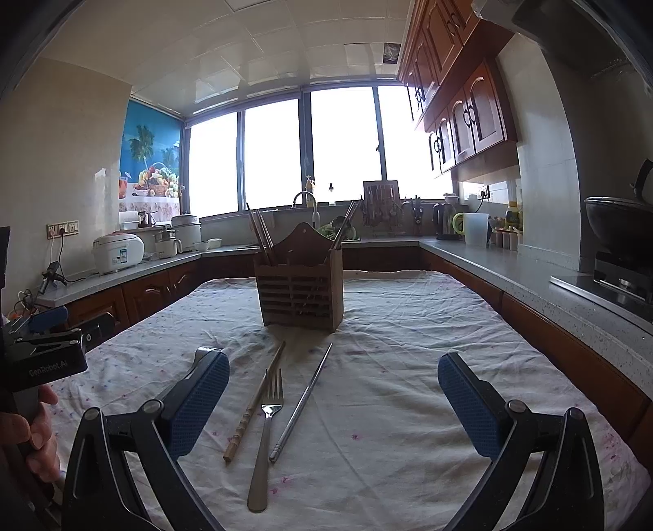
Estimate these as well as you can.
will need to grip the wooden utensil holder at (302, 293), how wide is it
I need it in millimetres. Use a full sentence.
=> Width-wise, the wooden utensil holder at (302, 293) comes in at 157 millimetres.
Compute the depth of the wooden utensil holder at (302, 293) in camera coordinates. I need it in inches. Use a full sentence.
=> The z-distance from the camera to the wooden utensil holder at (302, 293) is 16.7 inches.
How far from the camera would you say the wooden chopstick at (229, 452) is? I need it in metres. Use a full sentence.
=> In camera coordinates, the wooden chopstick at (229, 452) has a depth of 0.165 metres.
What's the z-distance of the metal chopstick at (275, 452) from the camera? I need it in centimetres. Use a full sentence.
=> The depth of the metal chopstick at (275, 452) is 17.1 centimetres.
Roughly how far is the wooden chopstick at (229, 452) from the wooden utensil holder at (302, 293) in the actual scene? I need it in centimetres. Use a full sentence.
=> Going straight from the wooden chopstick at (229, 452) to the wooden utensil holder at (302, 293) covers 28.9 centimetres.
